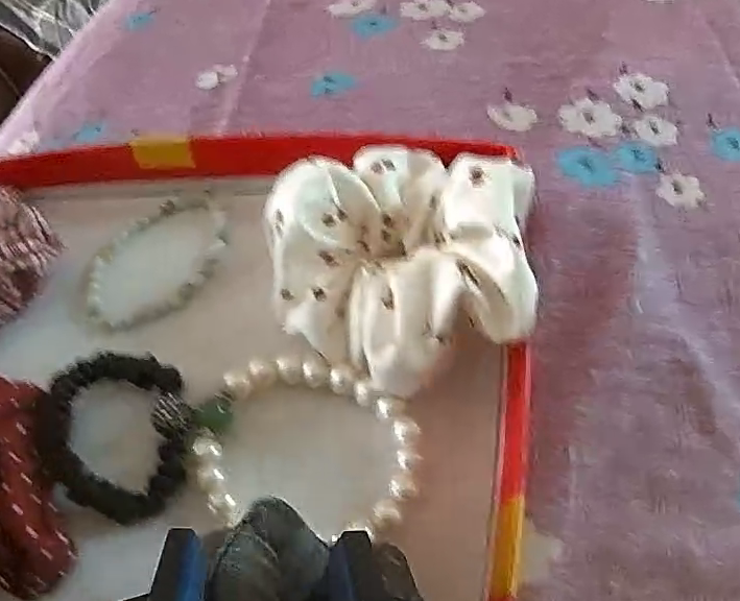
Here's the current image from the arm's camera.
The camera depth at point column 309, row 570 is 12.3 centimeters.
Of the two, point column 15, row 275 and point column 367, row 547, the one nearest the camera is point column 367, row 547.
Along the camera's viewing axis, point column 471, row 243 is 17.9 centimeters out.
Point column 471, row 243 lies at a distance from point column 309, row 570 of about 9.9 centimeters.
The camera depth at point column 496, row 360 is 19.9 centimeters.
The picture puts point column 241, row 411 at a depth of 19.9 centimeters.
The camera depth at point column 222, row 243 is 23.8 centimeters.
